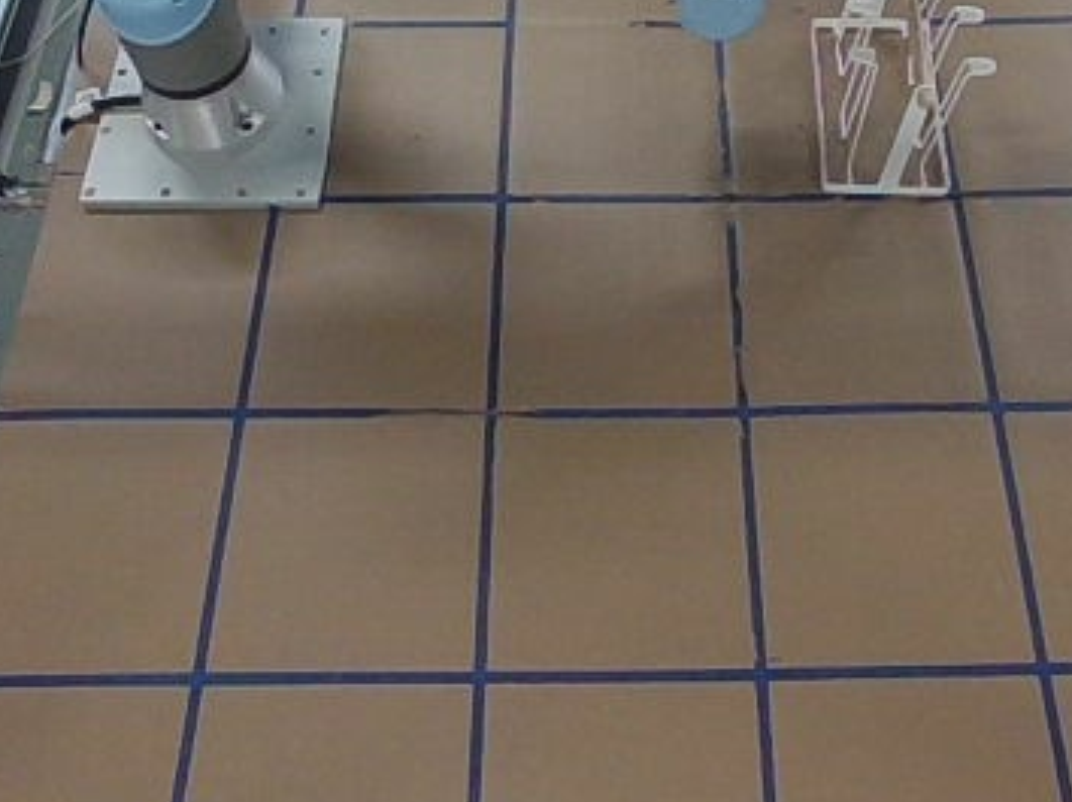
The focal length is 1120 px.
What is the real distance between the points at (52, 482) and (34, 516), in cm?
3.3
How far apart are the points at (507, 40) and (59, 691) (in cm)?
78.6
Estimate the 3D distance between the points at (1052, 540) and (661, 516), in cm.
34.8
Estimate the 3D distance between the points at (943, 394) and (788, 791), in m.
0.382
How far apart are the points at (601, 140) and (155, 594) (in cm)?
62.2
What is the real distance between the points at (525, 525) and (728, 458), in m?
0.196
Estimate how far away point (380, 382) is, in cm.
108.2
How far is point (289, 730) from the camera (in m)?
0.925
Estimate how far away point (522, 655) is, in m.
0.953
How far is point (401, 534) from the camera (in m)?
1.006
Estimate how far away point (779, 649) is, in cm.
95.1
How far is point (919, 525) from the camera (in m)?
1.003
